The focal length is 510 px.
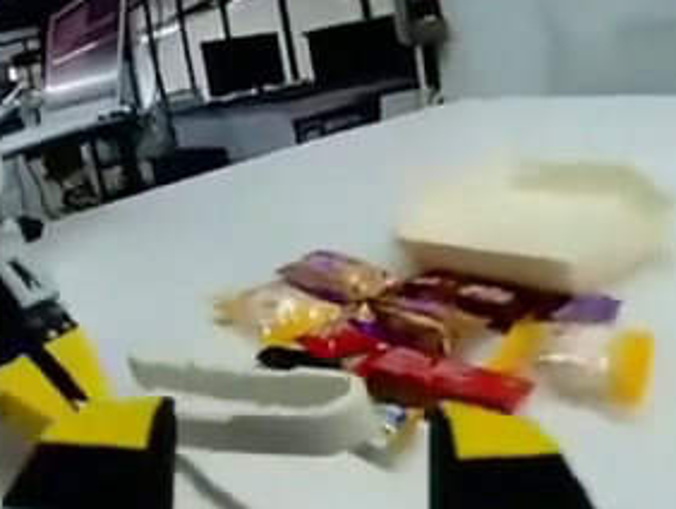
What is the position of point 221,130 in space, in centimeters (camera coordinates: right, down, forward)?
(-63.2, -66.6, 262.4)

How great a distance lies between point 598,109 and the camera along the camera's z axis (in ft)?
2.82

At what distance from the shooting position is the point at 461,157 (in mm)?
655

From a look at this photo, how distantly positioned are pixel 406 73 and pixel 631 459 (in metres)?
2.99

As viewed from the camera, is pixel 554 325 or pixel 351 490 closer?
pixel 351 490

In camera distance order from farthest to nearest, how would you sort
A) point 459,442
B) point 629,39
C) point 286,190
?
point 629,39 → point 286,190 → point 459,442

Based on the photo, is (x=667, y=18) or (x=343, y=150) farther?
(x=667, y=18)

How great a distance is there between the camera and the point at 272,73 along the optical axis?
9.549 ft

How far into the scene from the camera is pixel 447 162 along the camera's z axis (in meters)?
0.64

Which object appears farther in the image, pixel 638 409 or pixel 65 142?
pixel 65 142

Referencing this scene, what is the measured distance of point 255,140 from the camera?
2.49 meters

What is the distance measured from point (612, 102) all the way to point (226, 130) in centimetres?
209.8

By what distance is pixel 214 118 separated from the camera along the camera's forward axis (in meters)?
2.64

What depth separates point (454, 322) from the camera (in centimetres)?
24.6

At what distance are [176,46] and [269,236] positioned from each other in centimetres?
532.4

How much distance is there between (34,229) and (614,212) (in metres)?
0.64

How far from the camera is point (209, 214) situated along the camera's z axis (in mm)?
563

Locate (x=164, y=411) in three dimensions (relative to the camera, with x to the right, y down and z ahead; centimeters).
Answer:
(-3.9, 3.7, 10.7)

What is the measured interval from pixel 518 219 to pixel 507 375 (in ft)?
0.70

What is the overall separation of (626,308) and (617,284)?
30 millimetres

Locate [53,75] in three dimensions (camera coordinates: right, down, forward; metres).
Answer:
(-0.600, -0.362, 0.889)

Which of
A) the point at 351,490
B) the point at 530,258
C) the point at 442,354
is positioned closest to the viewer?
the point at 351,490

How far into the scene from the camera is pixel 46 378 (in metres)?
0.16
